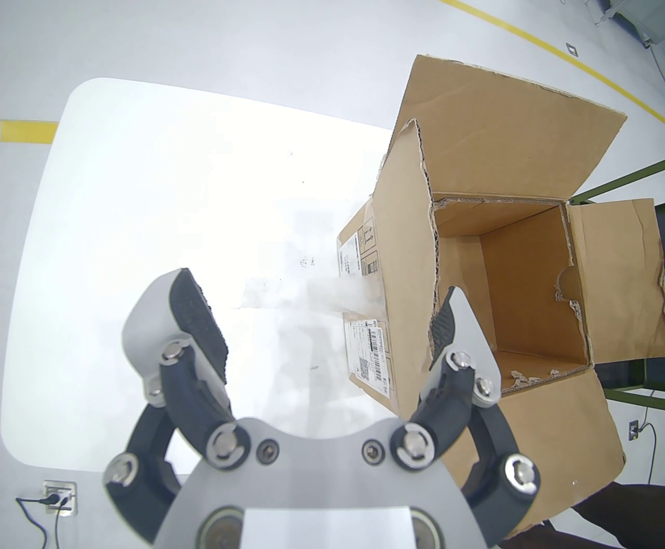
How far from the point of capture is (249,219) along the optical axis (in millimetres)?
393

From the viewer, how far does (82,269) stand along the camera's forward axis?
12.97 inches

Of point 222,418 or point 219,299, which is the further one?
point 219,299

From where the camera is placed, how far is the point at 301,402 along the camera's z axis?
0.373m

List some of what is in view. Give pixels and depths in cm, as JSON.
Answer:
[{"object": "open cardboard box", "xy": [520, 291], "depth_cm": 41.4}]

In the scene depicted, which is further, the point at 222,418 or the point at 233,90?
the point at 233,90

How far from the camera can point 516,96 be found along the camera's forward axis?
212 mm

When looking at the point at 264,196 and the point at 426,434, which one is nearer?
the point at 426,434

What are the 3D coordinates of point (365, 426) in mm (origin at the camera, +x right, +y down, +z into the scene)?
(66, 236, 386)

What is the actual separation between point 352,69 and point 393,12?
1.934 ft

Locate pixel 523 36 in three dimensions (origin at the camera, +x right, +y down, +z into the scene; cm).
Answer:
(151.0, -181.5, 164.5)

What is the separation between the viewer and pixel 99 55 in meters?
0.928

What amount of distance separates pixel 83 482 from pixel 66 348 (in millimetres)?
892

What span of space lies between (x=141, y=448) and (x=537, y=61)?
109.99 inches

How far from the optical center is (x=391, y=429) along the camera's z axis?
0.206 ft

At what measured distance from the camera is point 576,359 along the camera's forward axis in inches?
12.79

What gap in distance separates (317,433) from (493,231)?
1.529ft

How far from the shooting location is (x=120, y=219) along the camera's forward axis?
350mm
